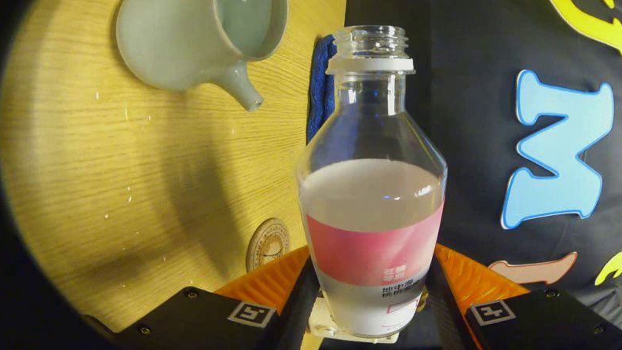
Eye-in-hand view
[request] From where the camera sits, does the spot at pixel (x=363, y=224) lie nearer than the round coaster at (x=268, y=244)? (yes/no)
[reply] Yes.
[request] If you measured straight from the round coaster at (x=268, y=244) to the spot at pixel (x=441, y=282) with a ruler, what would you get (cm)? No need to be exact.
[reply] 20 centimeters.
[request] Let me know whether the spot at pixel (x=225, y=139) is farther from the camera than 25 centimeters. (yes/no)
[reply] No.
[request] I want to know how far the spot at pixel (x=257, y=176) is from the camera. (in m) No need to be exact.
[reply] 0.24 meters.
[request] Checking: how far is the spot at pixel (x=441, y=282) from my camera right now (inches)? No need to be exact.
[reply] 3 inches.
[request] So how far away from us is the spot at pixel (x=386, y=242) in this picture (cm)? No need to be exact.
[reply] 7 centimeters.
